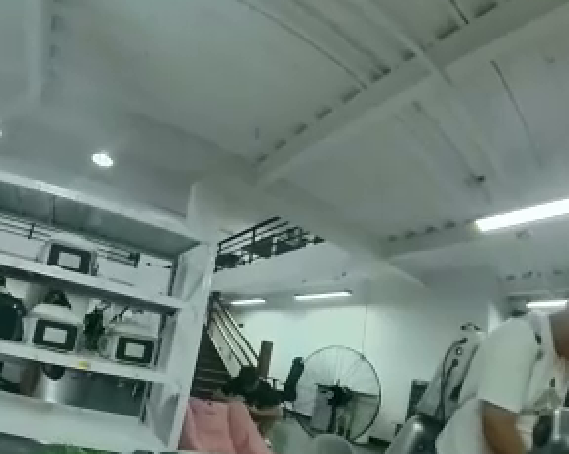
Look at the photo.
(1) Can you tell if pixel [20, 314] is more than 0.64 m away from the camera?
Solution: Yes
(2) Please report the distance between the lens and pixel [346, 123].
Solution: 2.18 m
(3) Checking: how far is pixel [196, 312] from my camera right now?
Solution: 1.62 m
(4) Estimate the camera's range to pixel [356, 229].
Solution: 3.81 m
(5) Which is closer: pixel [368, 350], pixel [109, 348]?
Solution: Pixel [109, 348]
